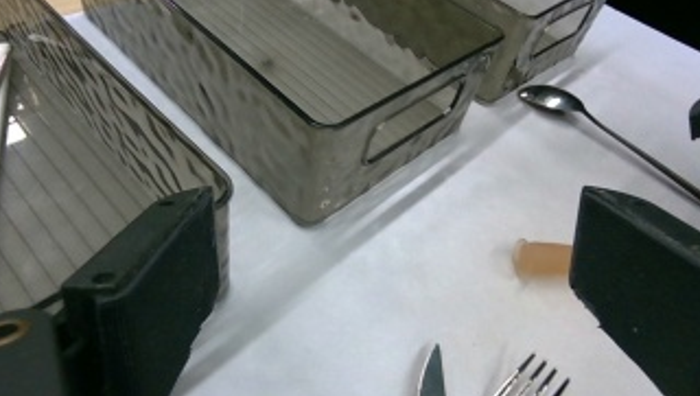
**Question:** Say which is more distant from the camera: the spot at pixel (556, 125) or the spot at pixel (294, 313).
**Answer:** The spot at pixel (556, 125)

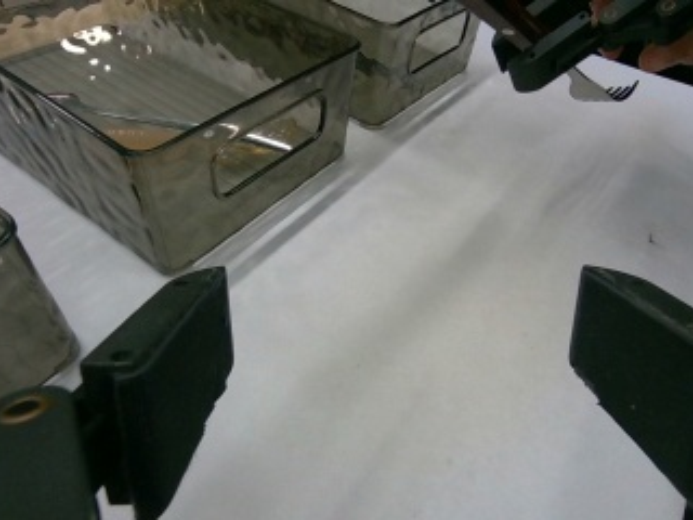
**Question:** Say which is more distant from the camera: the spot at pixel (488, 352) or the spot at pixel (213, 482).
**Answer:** The spot at pixel (488, 352)

